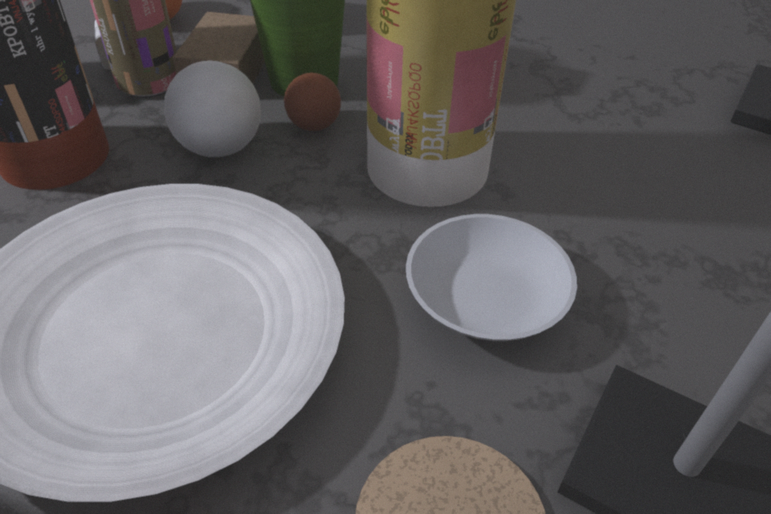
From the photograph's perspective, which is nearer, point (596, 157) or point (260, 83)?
point (596, 157)

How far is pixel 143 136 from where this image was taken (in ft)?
1.690

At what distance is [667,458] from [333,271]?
0.198 meters

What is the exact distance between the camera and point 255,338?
37.9 cm

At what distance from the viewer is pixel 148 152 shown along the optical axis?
50.1 cm

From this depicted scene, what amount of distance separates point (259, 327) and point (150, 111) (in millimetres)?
246

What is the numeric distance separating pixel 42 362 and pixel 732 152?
48.9 cm

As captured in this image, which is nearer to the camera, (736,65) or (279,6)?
(279,6)

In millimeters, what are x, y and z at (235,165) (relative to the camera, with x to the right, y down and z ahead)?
(-109, -66, 492)

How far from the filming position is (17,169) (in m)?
0.458

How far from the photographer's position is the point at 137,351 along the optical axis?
1.220 ft

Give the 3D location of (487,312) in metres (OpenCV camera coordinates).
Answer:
(0.060, 0.032, 0.395)

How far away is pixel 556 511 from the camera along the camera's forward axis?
0.317 m

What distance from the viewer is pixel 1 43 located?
39.5 cm

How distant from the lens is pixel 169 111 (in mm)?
460

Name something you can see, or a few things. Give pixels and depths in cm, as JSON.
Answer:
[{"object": "bowl", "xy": [491, 277], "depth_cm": 41.4}, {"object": "ball", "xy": [312, 102], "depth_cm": 49.1}]

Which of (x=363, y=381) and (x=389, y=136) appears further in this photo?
(x=389, y=136)

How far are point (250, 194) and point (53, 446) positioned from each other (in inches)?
7.35
